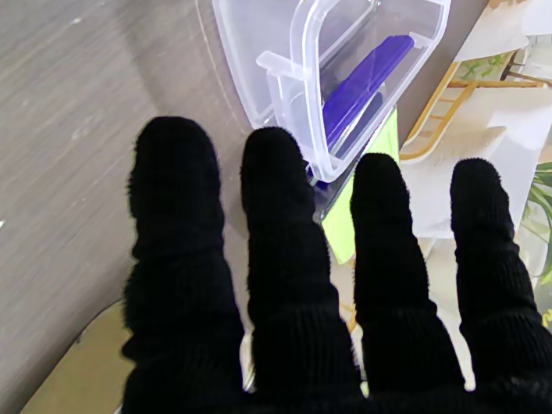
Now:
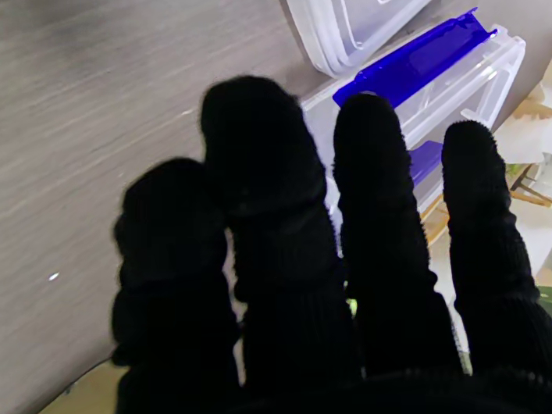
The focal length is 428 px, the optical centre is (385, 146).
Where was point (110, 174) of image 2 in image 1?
[11, 103]
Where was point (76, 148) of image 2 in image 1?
out of view
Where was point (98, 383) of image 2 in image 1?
[109, 331]
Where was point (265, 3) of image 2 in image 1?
out of view
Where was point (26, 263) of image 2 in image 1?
out of view
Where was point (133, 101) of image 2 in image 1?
[0, 9]
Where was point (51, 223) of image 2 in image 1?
out of view
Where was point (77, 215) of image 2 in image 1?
out of view
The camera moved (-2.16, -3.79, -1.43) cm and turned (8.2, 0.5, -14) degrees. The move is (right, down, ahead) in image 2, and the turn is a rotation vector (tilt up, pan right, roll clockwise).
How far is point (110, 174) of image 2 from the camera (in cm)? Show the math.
Same point in image 1: (11, 103)
Lens distortion: too large to triangulate
Depth by eye: about 17.1 cm
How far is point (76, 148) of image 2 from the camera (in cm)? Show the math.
Same point in image 1: out of view, so can't triangulate
Depth by eye: about 15.2 cm
